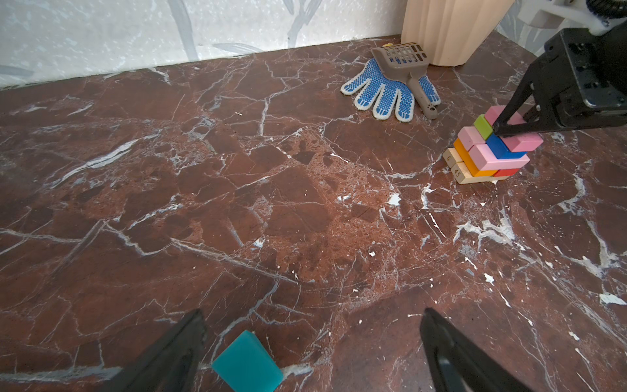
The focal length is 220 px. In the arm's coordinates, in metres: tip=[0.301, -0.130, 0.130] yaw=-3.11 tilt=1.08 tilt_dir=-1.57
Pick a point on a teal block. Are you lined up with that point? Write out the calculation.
Teal block: at (247, 364)
Spot straight below the gripper: (300, 341)
Offset right in the picture ~ -0.040 m
Offset up in the picture ~ -0.015 m
Picture right, in the arm's axes = (cos(yaw), sin(yaw)) = (cos(-3.11), sin(-3.11)) = (-1.000, -0.032)
Picture up, in the arm's axes = (-sin(yaw), cos(yaw)) = (0.032, -1.000)
Move = offset right * picture right + offset up * picture up = -0.040 * (-1.000, -0.032) + (-0.015) * (0.032, -1.000) = (0.040, 0.016) m
Target = tip + move = (0.301, -0.130) + (0.040, 0.016) = (0.341, -0.114) m
Distance to move = sqrt(0.040**2 + 0.016**2) = 0.043 m
Lined up (within 0.02 m)? 0.043 >= 0.02, so no
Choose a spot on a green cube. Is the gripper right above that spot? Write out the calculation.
Green cube: at (482, 126)
Spot straight below the gripper: (300, 341)
Offset right in the picture ~ 0.228 m
Offset up in the picture ~ 0.219 m
Picture right, in the arm's axes = (cos(yaw), sin(yaw)) = (cos(-3.11), sin(-3.11)) = (-1.000, -0.032)
Picture up, in the arm's axes = (-sin(yaw), cos(yaw)) = (0.032, -1.000)
Move = offset right * picture right + offset up * picture up = 0.228 * (-1.000, -0.032) + 0.219 * (0.032, -1.000) = (-0.221, -0.226) m
Target = tip + move = (0.301, -0.130) + (-0.221, -0.226) = (0.080, -0.356) m
Distance to move = sqrt((-0.221)**2 + (-0.226)**2) = 0.316 m
Lined up (within 0.02 m)? 0.316 >= 0.02, so no
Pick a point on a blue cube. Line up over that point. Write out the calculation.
Blue cube: at (499, 147)
Spot straight below the gripper: (300, 341)
Offset right in the picture ~ 0.234 m
Offset up in the picture ~ 0.184 m
Picture right, in the arm's axes = (cos(yaw), sin(yaw)) = (cos(-3.11), sin(-3.11)) = (-1.000, -0.032)
Picture up, in the arm's axes = (-sin(yaw), cos(yaw)) = (0.032, -1.000)
Move = offset right * picture right + offset up * picture up = 0.234 * (-1.000, -0.032) + 0.184 * (0.032, -1.000) = (-0.228, -0.191) m
Target = tip + move = (0.301, -0.130) + (-0.228, -0.191) = (0.073, -0.321) m
Distance to move = sqrt((-0.228)**2 + (-0.191)**2) = 0.297 m
Already lined up (within 0.02 m)? 0.297 >= 0.02, so no
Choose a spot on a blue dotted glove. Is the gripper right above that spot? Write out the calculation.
Blue dotted glove: at (383, 91)
Spot straight below the gripper: (300, 341)
Offset right in the picture ~ 0.136 m
Offset up in the picture ~ 0.350 m
Picture right, in the arm's axes = (cos(yaw), sin(yaw)) = (cos(-3.11), sin(-3.11)) = (-1.000, -0.032)
Picture up, in the arm's axes = (-sin(yaw), cos(yaw)) = (0.032, -1.000)
Move = offset right * picture right + offset up * picture up = 0.136 * (-1.000, -0.032) + 0.350 * (0.032, -1.000) = (-0.125, -0.354) m
Target = tip + move = (0.301, -0.130) + (-0.125, -0.354) = (0.176, -0.484) m
Distance to move = sqrt((-0.125)**2 + (-0.354)**2) = 0.375 m
Lined up (within 0.02 m)? 0.375 >= 0.02, so no
